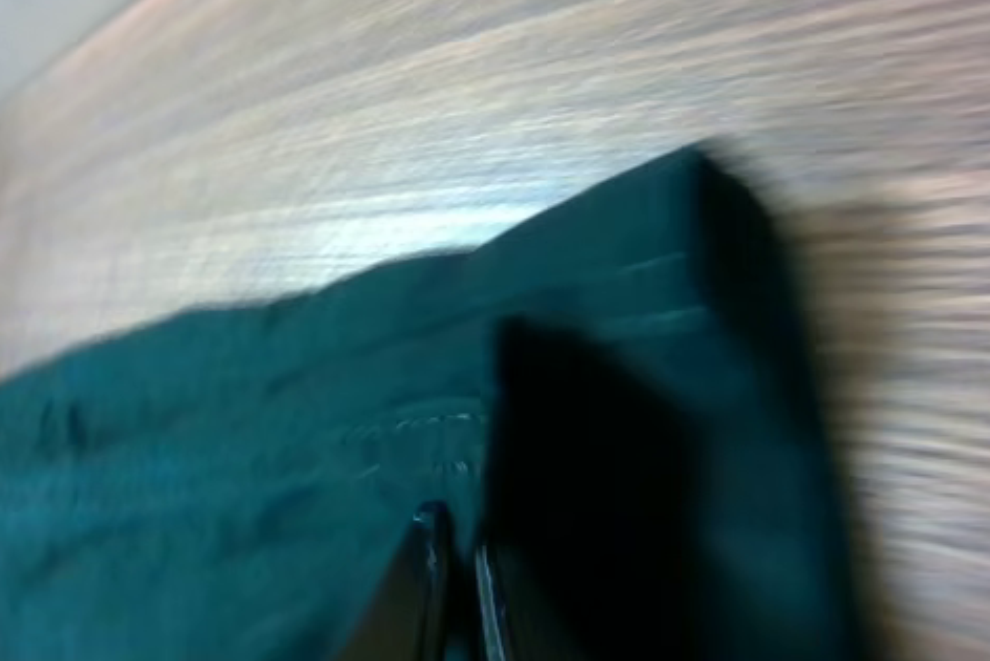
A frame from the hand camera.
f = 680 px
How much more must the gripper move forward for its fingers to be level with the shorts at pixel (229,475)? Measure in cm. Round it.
7
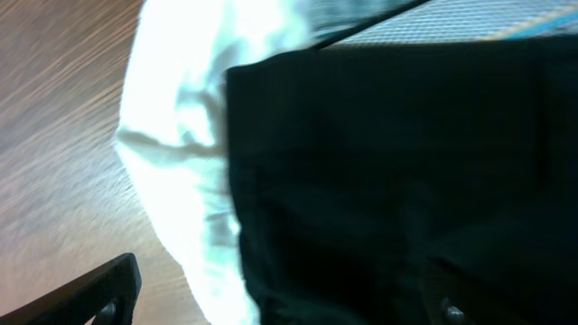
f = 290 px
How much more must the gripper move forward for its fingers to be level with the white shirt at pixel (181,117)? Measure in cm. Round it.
6
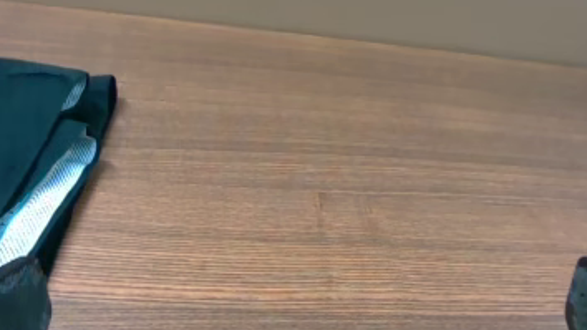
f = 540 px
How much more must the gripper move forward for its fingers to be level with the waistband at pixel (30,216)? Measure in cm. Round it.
17
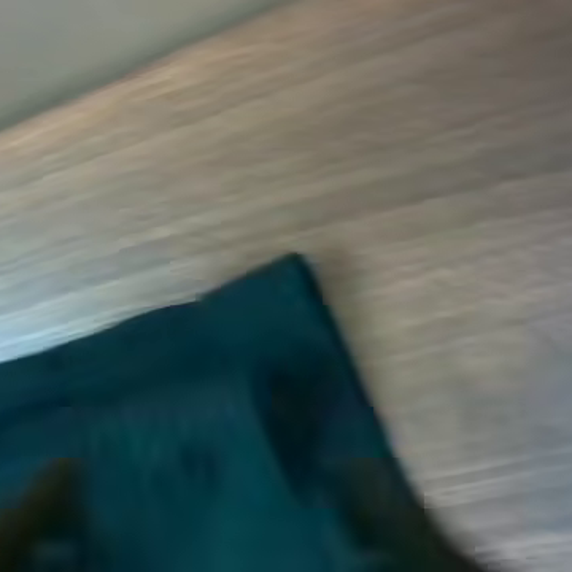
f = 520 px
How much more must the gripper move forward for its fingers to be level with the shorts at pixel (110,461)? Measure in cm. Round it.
9
